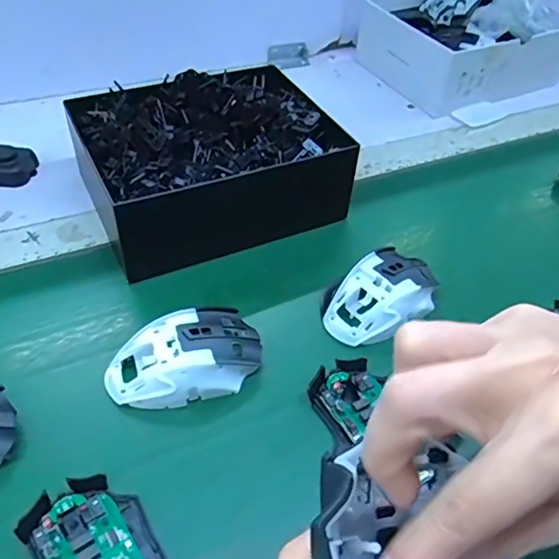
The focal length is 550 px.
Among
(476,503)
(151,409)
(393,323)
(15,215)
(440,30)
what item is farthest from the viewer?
(440,30)

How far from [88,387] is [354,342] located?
0.683ft

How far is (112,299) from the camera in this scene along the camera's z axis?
0.468m

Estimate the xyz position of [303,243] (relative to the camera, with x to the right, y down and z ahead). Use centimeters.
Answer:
(2.4, -3.6, 54.7)

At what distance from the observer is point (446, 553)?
0.166m

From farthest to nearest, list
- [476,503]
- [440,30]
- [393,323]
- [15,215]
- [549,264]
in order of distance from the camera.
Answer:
[440,30]
[549,264]
[15,215]
[393,323]
[476,503]

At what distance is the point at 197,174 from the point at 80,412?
0.229m

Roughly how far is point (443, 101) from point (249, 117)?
1.000 ft

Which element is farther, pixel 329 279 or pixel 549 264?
pixel 549 264

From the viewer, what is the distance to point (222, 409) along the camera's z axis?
1.330 ft

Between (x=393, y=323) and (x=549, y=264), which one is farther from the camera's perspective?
(x=549, y=264)

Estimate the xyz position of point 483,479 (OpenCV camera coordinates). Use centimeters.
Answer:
(6.0, 5.9, 16.1)

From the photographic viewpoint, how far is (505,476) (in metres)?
0.157

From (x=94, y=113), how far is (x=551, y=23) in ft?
2.094

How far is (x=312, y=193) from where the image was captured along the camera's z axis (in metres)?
0.525

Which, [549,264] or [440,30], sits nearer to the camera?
[549,264]

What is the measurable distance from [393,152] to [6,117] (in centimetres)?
46.7

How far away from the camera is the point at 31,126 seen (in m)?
0.651

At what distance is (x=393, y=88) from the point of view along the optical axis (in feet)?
2.490

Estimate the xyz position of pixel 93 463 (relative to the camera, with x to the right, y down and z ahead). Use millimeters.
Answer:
(-125, 123, 365)

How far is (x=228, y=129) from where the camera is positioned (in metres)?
0.560

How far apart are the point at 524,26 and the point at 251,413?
2.247ft

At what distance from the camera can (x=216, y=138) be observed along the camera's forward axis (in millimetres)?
533
